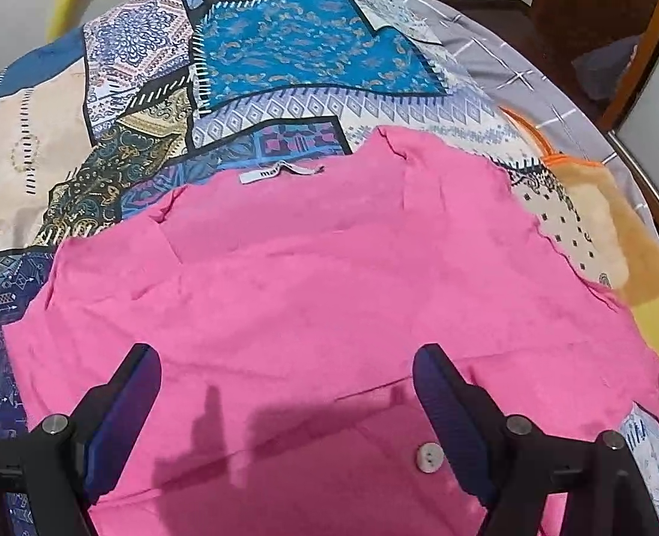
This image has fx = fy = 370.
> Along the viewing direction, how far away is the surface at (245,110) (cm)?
I'd say 28.6 centimetres.
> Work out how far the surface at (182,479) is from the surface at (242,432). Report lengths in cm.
Roughly 4.2 centimetres in a straight line.
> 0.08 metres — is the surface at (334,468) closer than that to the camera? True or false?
false
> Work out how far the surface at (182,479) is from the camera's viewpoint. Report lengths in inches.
6.0 inches, roughly.
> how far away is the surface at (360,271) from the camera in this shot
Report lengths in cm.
20.7 centimetres.
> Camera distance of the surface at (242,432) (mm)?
163 millimetres.
